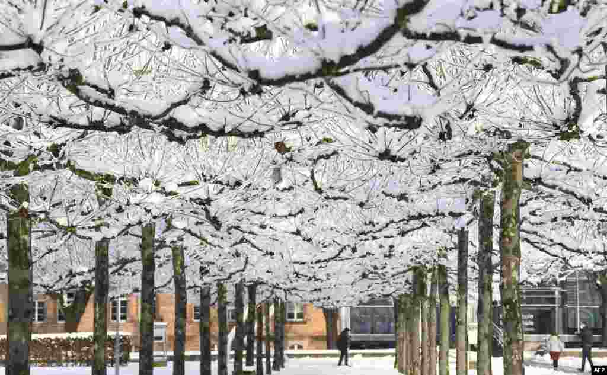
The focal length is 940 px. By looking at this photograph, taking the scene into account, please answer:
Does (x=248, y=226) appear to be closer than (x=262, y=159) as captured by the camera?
No

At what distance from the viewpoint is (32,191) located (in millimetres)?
14133

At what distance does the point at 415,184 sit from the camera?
47.1ft

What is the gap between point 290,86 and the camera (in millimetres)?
5887

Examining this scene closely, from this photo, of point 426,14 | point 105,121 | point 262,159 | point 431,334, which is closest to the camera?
point 426,14

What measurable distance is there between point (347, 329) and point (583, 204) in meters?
31.6

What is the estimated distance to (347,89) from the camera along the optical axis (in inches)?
236

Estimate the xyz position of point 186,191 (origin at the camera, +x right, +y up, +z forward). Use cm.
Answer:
(-147, -5, 1184)

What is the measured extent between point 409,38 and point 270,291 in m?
34.1

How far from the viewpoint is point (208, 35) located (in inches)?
214

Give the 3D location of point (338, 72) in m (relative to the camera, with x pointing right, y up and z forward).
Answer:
(0.20, 0.67, 5.45)

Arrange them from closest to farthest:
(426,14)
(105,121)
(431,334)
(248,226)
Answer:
1. (426,14)
2. (105,121)
3. (248,226)
4. (431,334)

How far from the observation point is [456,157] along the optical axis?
11430mm

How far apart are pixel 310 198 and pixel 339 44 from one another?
406 inches

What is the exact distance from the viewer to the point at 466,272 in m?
17.2

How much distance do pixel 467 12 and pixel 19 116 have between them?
16.4 ft

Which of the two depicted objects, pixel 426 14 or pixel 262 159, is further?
pixel 262 159

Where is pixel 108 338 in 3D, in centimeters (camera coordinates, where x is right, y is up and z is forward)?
(-789, -611, 3797)

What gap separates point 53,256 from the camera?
26.2 meters

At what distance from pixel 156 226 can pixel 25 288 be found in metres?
7.47

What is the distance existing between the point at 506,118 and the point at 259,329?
28.7 m

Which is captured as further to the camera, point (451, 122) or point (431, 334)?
point (431, 334)

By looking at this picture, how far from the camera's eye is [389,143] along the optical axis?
980cm
